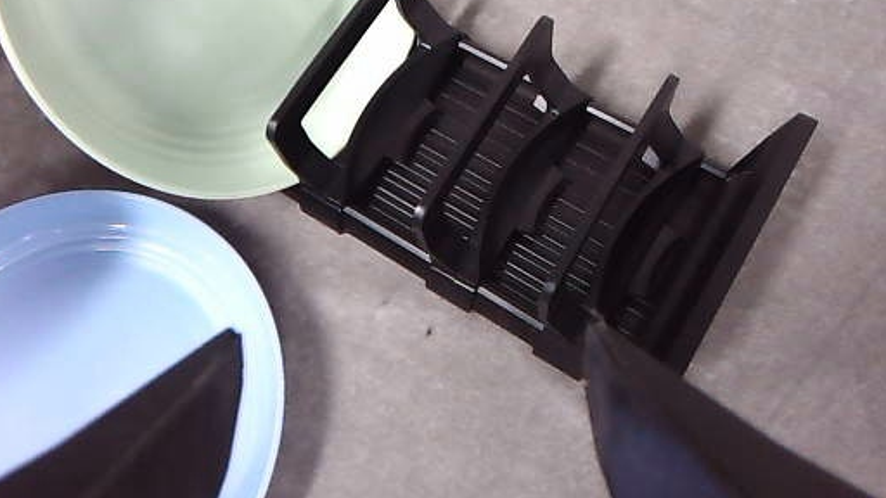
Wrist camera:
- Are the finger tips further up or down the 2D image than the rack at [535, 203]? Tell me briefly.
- The finger tips are further down in the 2D image.
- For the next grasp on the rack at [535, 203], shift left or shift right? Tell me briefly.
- Right for the rack at [535, 203].
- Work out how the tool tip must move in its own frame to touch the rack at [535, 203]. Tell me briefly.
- Move 57 mm right, 72 mm down and 220 mm forward.
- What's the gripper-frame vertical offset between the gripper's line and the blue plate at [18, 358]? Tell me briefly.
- Should be 141 mm down.
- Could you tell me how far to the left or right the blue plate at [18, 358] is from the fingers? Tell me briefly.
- Best guess: 180 mm left.
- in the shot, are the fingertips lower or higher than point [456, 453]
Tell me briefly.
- The fingertips are higher in the shot.
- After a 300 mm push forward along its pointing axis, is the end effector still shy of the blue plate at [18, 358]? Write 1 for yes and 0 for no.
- 0
